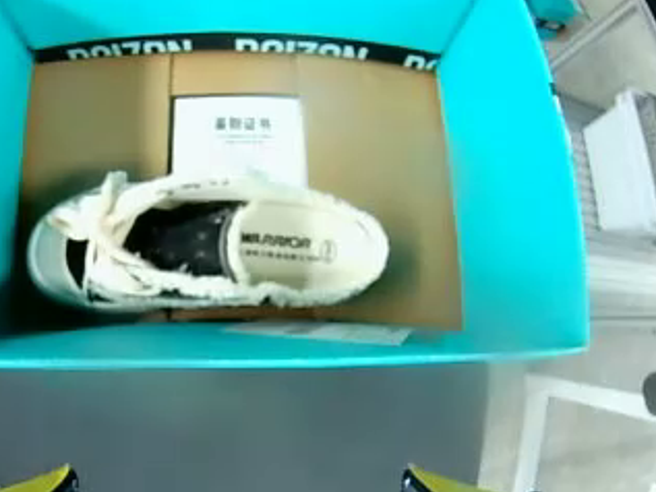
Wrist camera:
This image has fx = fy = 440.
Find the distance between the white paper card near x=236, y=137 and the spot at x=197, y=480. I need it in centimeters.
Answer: 29.0 cm
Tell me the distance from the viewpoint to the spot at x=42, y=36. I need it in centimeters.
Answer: 29.5 cm
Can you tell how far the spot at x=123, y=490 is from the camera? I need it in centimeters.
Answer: 29.2 cm
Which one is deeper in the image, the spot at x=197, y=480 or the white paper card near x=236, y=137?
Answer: the white paper card near x=236, y=137
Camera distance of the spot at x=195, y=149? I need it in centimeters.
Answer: 35.2 cm
